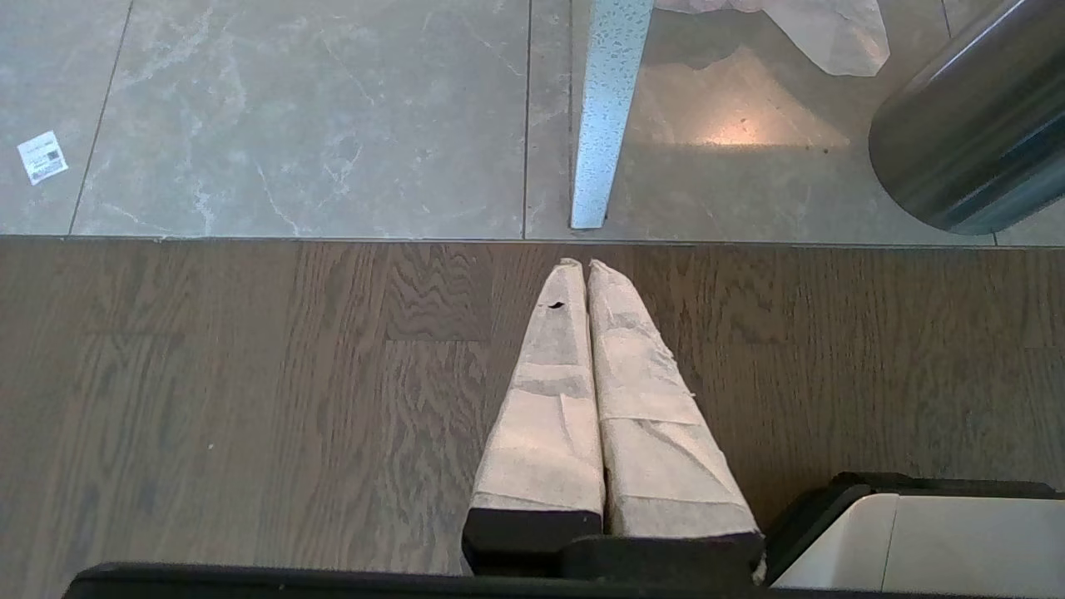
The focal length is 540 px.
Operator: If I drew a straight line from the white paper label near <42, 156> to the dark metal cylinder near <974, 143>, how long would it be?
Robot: 1199 mm
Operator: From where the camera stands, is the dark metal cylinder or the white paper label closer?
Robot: The dark metal cylinder
